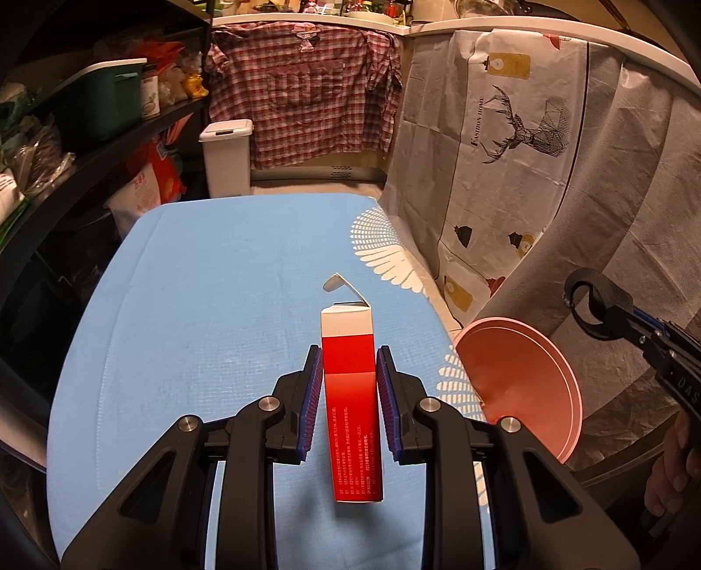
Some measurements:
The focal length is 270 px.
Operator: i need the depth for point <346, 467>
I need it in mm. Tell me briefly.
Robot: The estimated depth of point <346, 467> from the camera is 110 mm.
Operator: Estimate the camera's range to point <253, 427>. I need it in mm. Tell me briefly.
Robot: Seen from the camera, point <253, 427> lies at a depth of 66 mm.
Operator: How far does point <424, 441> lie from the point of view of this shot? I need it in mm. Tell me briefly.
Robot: The camera is separated from point <424, 441> by 66 mm.
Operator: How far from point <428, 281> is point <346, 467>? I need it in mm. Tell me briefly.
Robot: Measured point to point, point <346, 467> and point <428, 281> are 773 mm apart.
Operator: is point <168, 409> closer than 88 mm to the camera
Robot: no
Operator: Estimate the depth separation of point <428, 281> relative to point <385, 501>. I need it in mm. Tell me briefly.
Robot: The difference in camera distance, point <428, 281> minus point <385, 501>, is 673 mm.
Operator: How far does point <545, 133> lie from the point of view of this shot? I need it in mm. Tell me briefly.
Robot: Point <545, 133> lies at roughly 347 mm from the camera.
